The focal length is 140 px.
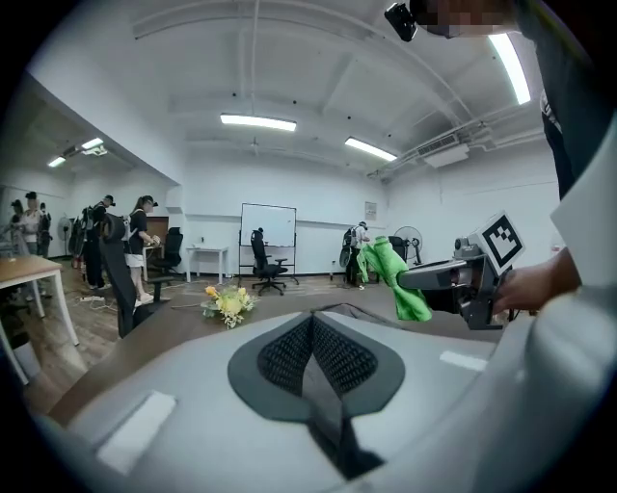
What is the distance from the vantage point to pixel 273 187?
3277 millimetres

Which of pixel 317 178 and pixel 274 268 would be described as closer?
pixel 274 268

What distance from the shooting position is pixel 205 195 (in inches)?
110.69

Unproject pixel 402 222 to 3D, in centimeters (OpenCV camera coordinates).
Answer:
(264.8, -57.7, 378.0)

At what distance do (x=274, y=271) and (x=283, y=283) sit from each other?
0.538 meters

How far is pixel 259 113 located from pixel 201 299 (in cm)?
304.2

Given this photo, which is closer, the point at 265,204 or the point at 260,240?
the point at 260,240

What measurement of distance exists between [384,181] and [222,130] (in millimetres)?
4699

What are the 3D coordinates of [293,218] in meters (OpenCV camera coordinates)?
(-0.387, -0.559, 3.222)

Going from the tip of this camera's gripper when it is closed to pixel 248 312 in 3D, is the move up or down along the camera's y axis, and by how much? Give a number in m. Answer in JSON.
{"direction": "down", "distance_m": 0.218}

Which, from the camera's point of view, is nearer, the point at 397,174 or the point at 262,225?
the point at 262,225

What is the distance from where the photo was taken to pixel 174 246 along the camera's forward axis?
2.419m

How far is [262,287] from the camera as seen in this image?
8.201ft

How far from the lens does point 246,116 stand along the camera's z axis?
5.293ft

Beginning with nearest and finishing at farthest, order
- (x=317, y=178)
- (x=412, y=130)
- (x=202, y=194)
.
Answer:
(x=412, y=130)
(x=202, y=194)
(x=317, y=178)

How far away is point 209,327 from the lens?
1.206ft

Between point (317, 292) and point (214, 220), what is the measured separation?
2.784 m

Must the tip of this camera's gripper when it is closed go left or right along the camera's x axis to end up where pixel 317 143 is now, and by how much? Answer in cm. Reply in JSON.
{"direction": "right", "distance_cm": 14.9}

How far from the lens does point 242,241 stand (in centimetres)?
285.3

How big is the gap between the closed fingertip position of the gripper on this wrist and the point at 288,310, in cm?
50.9

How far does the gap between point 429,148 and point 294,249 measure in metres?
3.657

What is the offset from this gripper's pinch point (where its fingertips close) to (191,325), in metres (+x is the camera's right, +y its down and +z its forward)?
(-0.391, 0.215, 0.241)

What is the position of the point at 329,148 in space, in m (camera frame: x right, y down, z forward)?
(0.440, -2.256, 3.108)

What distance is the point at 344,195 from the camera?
383.5 cm

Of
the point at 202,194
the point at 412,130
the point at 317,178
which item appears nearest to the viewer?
the point at 412,130

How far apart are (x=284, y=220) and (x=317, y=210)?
3.083 ft

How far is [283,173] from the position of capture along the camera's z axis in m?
3.324
